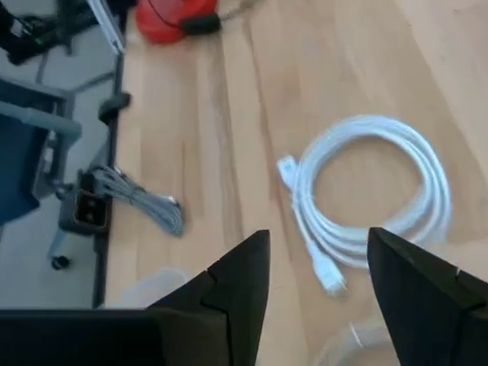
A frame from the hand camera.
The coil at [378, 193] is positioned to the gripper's right.
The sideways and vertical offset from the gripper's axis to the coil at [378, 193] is 3.1 in to the right and 2.5 in down.
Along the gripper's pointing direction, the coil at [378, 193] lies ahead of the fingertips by 7.8 in.
